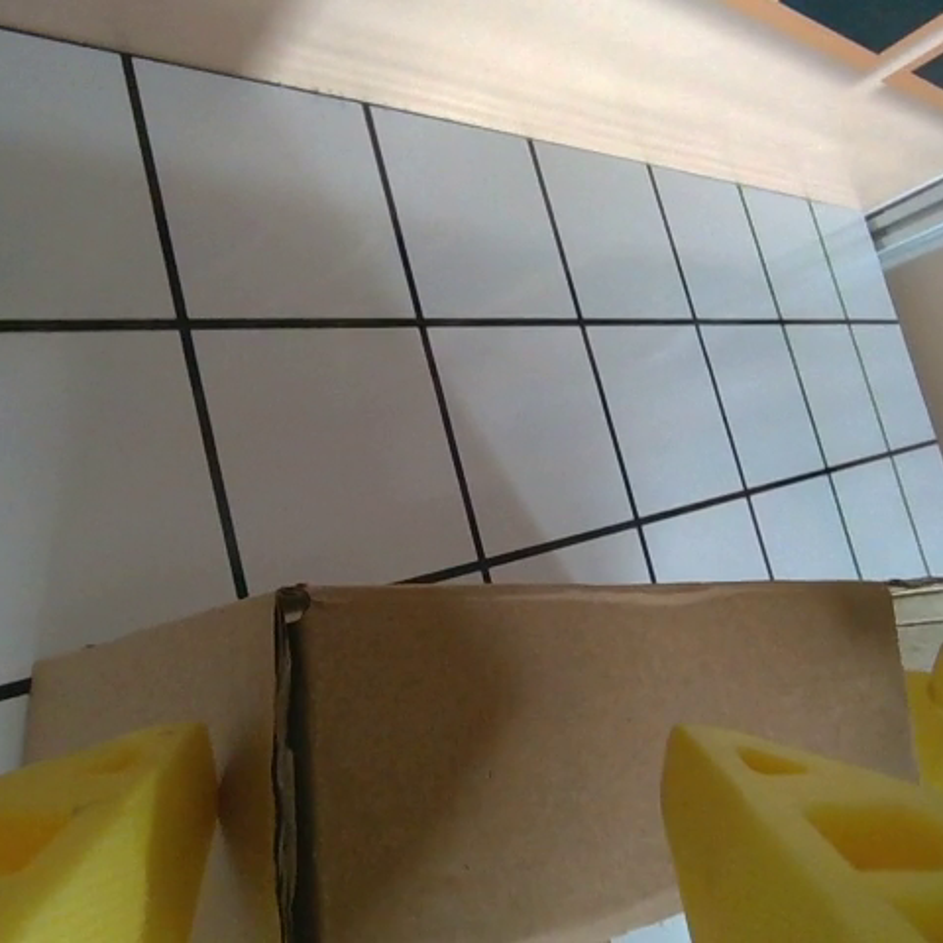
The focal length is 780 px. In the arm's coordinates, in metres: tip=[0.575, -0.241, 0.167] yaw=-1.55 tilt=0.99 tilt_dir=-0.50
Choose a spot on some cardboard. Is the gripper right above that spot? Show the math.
Cardboard: at (474, 731)
Going straight down, the gripper lands at: (431, 758)
Error right in the picture ~ 0.007 m
Error up in the picture ~ 0.003 m
Picture right, in the arm's axes = (cos(yaw), sin(yaw)) = (cos(-1.55), sin(-1.55)) = (0.021, -1.000)
Picture up, in the arm's axes = (-sin(yaw), cos(yaw)) = (1.000, 0.021)
Move = error right * picture right + error up * picture up = 0.007 * (0.021, -1.000) + 0.003 * (1.000, 0.021) = (0.003, -0.007) m
Target = tip + move = (0.575, -0.241) + (0.003, -0.007) = (0.578, -0.248) m
Distance to move = sqrt(0.003**2 + (-0.007)**2) = 0.008 m
Lined up (within 0.02 m)? 0.008 < 0.02, so yes
